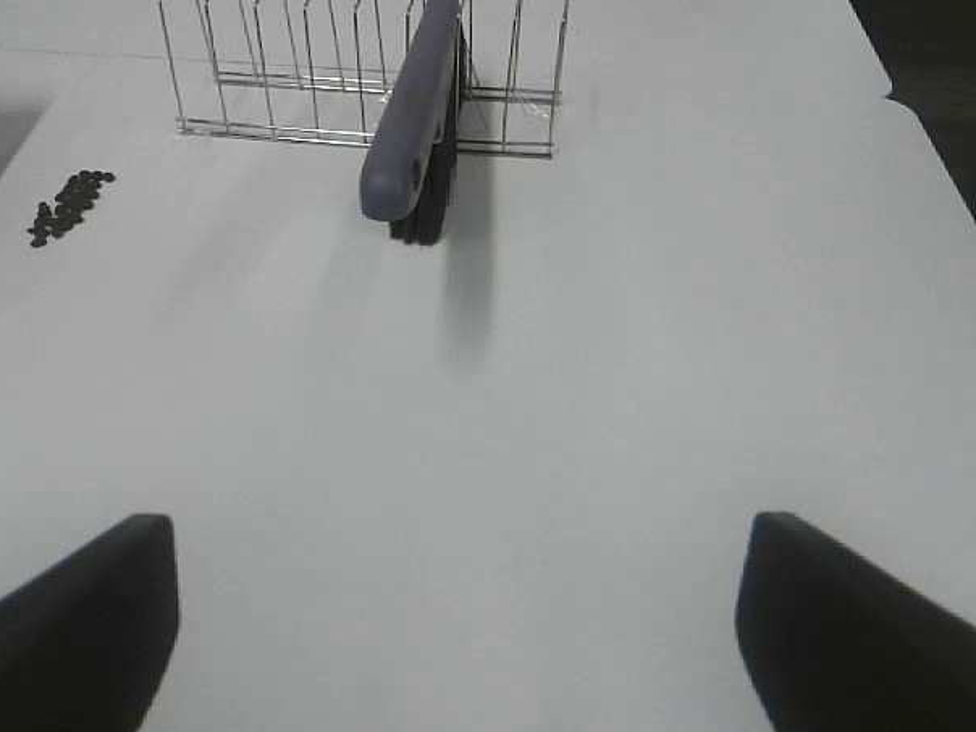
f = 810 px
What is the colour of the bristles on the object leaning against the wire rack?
The bristles are black.
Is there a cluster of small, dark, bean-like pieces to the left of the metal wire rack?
Yes, there is.
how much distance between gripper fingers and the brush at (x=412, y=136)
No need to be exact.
About 13 in.
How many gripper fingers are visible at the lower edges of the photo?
Two gripper fingers.
